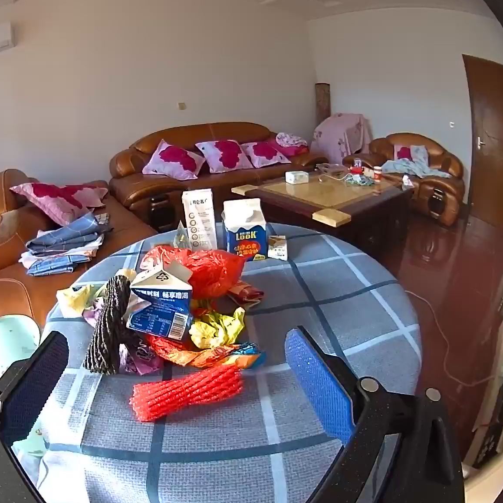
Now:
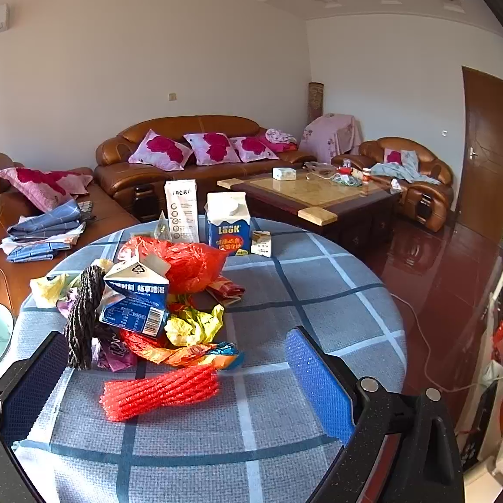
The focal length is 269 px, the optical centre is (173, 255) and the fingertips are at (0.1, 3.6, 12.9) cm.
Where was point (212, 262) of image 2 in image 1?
[232, 267]
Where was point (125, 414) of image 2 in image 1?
[154, 414]
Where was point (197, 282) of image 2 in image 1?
[218, 287]
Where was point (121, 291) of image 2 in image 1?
[147, 298]
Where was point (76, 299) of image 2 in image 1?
[103, 308]
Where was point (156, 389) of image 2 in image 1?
[183, 389]
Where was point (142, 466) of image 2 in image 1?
[171, 462]
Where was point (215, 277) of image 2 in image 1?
[234, 282]
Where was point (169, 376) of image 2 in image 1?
[195, 377]
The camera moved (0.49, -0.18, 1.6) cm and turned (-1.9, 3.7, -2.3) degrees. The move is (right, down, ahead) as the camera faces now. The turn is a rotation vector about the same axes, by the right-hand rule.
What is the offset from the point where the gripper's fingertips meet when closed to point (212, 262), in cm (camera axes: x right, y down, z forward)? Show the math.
Same point in image 1: (232, 267)
Lens distortion: small
Without the rotation = (232, 267) rotated by (1.9, -3.7, 2.3) degrees = (214, 260)
Disparity in x = 214 - 212 = 2 px, too small to triangulate
Depth: about 31.4 cm
Right of the camera = (x - centre x) * depth / focal length = (212 - 173) * 31.4 / 269 = 4.6 cm
Down from the camera = (y - centre y) * depth / focal length = (262 - 255) * 31.4 / 269 = 0.8 cm
Offset = (right, down, depth) - fingertips = (4.6, 0.8, 31.4) - (0.1, 3.6, 12.9) = (4.5, -2.8, 18.5) cm
Would the fingertips close on that exact spot? no
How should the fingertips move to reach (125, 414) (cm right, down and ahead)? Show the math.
Same point in image 1: (154, 414)
Lens distortion: too large to triangulate
Depth: about 21.0 cm
Right of the camera: about -4.4 cm
Down from the camera: about 14.4 cm
Offset = (right, down, depth) - fingertips = (-4.4, 14.4, 21.0) - (0.1, 3.6, 12.9) = (-4.5, 10.8, 8.1) cm
Would the fingertips close on that exact spot? no
